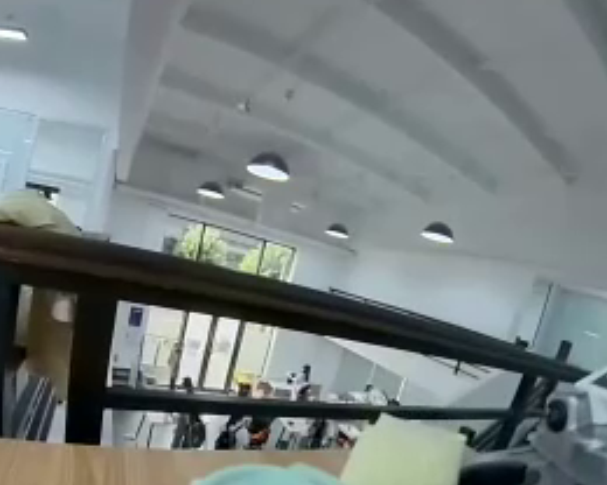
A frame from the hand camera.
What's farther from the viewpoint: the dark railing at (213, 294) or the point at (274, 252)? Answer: point at (274, 252)
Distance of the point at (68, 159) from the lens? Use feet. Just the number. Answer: 13.3
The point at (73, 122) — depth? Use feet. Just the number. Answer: 13.0
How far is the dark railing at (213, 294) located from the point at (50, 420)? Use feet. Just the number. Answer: 3.6
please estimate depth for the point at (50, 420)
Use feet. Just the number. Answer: 3.3
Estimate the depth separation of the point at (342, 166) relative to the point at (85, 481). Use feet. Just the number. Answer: 19.1
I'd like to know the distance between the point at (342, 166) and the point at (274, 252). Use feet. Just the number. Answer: 6.5
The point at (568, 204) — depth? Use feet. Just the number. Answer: 16.0
